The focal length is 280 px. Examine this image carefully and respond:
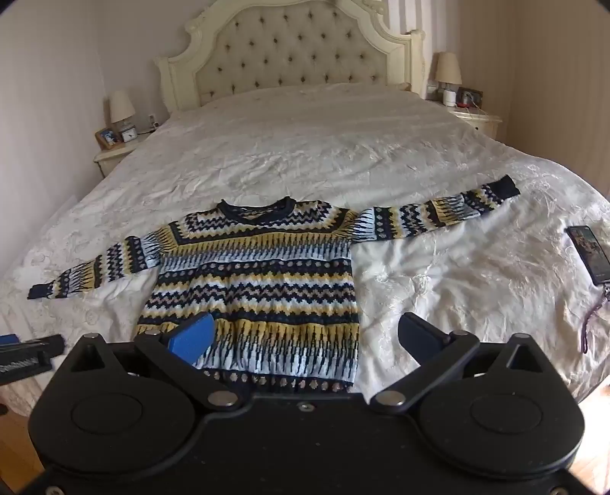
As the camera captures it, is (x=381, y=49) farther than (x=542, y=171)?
Yes

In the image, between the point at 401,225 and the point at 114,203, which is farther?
the point at 114,203

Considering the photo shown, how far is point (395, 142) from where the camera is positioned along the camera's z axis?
3.214 ft

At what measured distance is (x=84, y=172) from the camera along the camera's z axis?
1440 mm

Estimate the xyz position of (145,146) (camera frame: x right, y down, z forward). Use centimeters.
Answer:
(-82.3, -52.0, 119.1)

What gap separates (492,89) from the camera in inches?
63.59

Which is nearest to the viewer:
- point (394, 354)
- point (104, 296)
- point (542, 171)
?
point (394, 354)

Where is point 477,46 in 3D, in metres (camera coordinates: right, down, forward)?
(1.264, -1.517, 1.406)

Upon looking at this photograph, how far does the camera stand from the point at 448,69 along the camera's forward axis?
4.907 feet

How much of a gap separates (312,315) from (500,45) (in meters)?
2.43

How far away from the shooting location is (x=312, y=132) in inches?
43.58

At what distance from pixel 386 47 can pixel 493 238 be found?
1.65 metres

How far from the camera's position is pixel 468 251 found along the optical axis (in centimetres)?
49.8

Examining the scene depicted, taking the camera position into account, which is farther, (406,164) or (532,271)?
(406,164)

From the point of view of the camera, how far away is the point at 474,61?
1.49m

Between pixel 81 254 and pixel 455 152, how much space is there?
1.24m

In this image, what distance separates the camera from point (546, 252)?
1.317 ft

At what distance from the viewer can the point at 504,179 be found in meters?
0.55

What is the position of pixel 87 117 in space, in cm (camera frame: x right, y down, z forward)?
(-156.4, -93.2, 137.3)

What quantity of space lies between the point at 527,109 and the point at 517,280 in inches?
81.03

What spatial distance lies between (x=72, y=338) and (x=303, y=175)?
0.72 metres

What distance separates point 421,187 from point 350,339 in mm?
494

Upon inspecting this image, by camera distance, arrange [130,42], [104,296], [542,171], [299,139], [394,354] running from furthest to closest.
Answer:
[130,42], [299,139], [542,171], [104,296], [394,354]
